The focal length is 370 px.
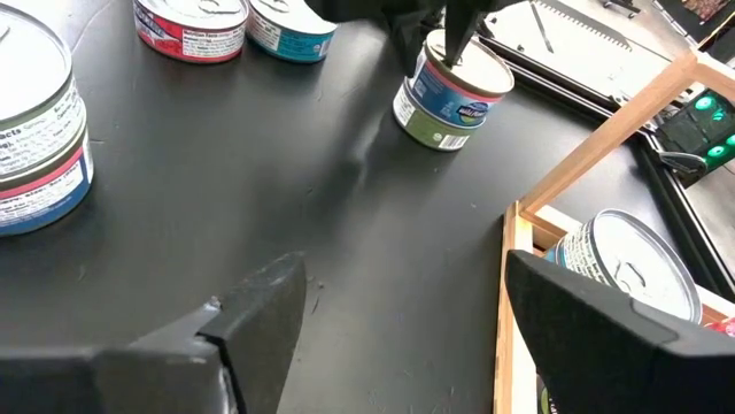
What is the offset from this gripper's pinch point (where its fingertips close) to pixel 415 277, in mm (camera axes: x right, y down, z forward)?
(27, 31, 153)

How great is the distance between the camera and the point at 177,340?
2.37 inches

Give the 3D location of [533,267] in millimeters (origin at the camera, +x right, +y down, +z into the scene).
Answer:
(42, 15, 90)

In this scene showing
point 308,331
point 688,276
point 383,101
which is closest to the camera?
point 308,331

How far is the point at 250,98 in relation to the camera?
0.31 metres

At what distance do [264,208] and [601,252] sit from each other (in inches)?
8.73

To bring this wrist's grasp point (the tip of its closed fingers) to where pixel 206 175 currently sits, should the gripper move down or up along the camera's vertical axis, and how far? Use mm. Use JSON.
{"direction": "up", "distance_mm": 39}

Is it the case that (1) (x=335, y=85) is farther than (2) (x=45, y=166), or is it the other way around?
(1) (x=335, y=85)

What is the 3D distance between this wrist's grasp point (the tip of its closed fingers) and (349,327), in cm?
12.7

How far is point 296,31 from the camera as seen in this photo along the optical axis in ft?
1.10

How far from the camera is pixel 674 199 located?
0.46 meters

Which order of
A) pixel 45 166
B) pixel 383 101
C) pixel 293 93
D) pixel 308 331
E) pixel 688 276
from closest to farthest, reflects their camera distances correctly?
pixel 45 166
pixel 308 331
pixel 688 276
pixel 293 93
pixel 383 101

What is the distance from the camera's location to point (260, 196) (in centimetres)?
25.5

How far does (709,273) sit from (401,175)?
0.36 meters

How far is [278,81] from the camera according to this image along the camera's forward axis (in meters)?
0.34

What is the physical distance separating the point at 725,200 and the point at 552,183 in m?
0.45

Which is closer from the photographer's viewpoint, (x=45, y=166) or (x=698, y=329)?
(x=698, y=329)

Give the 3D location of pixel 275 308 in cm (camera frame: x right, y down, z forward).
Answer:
(-1.9, 2.2, 8.1)

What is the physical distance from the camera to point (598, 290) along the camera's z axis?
7.6 centimetres

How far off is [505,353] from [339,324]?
111 millimetres

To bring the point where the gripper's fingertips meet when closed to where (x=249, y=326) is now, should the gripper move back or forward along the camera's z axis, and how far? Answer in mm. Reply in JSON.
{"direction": "back", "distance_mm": 39}

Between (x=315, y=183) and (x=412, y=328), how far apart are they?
0.406ft

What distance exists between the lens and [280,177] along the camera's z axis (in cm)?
27.1

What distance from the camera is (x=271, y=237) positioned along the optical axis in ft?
0.79

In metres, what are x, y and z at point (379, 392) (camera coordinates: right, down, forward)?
(0.010, 0.103, 0.207)

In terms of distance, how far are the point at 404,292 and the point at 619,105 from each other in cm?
51.6

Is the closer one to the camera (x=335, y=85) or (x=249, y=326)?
(x=249, y=326)
